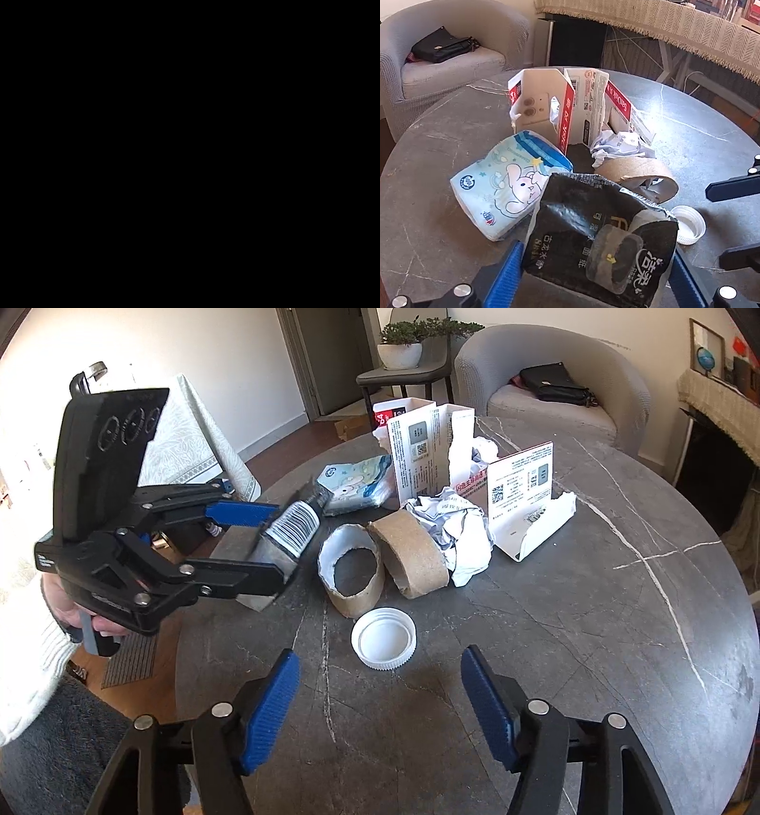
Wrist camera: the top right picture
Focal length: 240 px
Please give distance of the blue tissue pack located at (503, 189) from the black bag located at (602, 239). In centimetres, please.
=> roughly 7.9 centimetres
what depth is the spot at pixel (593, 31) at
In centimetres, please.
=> The spot at pixel (593, 31) sits about 153.2 centimetres away.
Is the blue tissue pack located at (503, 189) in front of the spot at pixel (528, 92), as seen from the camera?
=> Yes.
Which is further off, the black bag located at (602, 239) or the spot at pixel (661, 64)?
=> That would be the spot at pixel (661, 64).
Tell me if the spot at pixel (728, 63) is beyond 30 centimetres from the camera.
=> Yes.
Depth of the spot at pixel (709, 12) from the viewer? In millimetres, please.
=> 830 millimetres.
